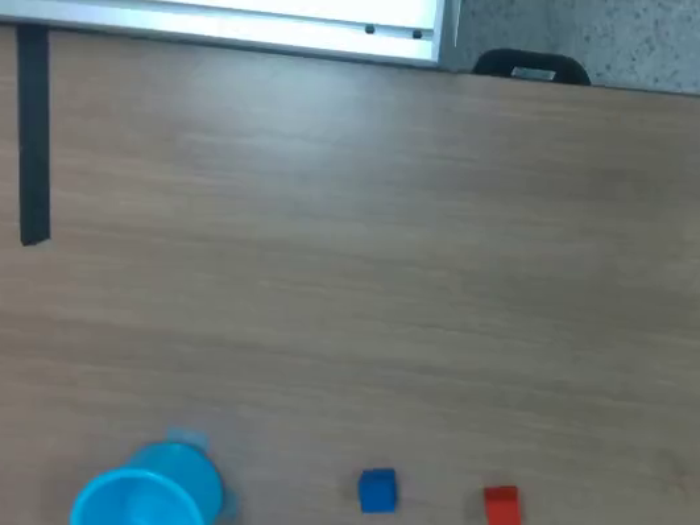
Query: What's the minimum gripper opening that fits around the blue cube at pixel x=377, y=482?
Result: 0.029 m.
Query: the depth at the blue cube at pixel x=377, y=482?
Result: 0.614 m.
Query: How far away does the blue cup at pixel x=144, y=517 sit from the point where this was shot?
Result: 0.659 m.
